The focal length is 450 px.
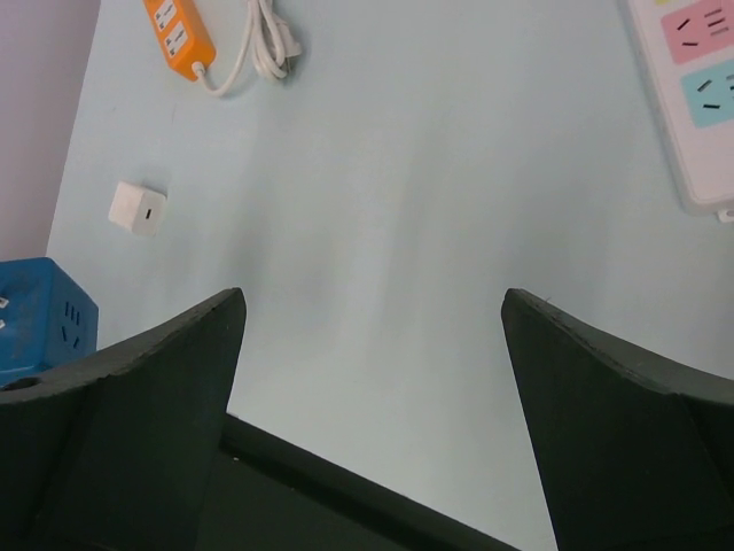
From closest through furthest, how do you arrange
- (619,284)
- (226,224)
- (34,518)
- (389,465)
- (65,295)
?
1. (34,518)
2. (65,295)
3. (619,284)
4. (389,465)
5. (226,224)

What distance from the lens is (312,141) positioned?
0.46 meters

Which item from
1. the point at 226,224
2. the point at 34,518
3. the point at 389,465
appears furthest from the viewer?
the point at 226,224

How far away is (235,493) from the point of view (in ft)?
1.47

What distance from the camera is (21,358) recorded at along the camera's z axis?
0.22 meters

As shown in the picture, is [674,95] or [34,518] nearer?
[34,518]

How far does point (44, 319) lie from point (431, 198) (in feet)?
0.92

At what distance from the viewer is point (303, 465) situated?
41.4 centimetres

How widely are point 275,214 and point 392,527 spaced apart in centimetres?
31.6

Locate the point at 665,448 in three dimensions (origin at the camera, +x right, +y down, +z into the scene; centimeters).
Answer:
(4.5, 2.6, 6.9)

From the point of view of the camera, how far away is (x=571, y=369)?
0.324 ft

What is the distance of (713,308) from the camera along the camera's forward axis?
0.27 metres

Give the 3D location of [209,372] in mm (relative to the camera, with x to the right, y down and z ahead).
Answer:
(-44, 26, 121)

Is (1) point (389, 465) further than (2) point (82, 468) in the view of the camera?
Yes

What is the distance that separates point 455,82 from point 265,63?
20.7 cm

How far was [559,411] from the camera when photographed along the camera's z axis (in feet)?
0.35

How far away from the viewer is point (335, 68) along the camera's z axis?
457 mm

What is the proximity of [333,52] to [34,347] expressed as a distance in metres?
0.38

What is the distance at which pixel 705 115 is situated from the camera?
0.849 ft

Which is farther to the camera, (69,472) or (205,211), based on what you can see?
(205,211)

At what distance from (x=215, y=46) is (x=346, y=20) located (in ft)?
0.70

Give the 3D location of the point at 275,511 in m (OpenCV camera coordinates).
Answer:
(-0.091, 0.220, 0.419)

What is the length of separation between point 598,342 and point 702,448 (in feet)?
0.12
